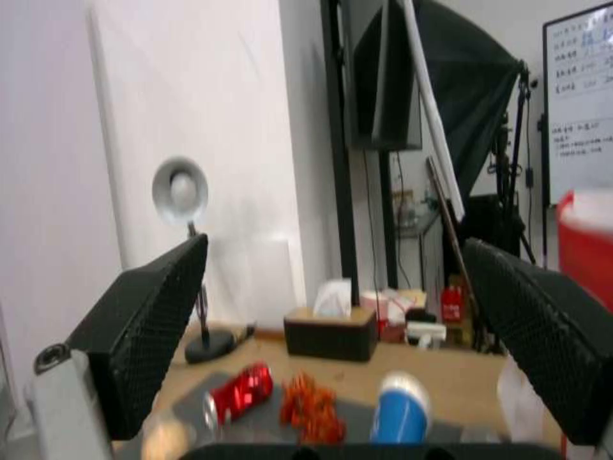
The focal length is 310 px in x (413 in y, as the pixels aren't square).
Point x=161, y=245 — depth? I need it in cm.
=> 122.2 centimetres
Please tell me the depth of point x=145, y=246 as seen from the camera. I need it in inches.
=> 50.3 inches
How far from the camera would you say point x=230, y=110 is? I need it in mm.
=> 981 millimetres
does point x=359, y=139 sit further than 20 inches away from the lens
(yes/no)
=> yes
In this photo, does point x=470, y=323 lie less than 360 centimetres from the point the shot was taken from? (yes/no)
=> yes
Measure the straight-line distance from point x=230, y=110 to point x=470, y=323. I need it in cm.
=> 228.4 centimetres
